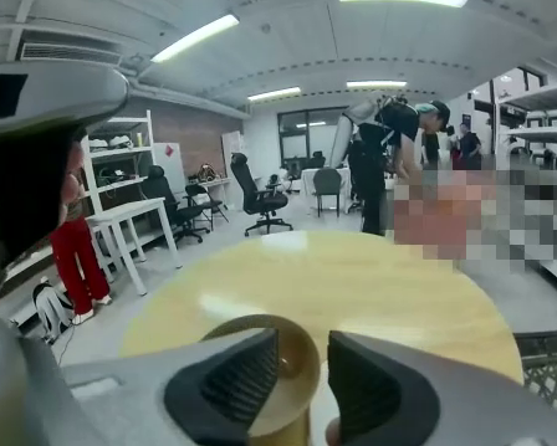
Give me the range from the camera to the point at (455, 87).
257 cm
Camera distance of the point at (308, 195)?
317 cm
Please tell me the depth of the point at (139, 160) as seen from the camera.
255 cm
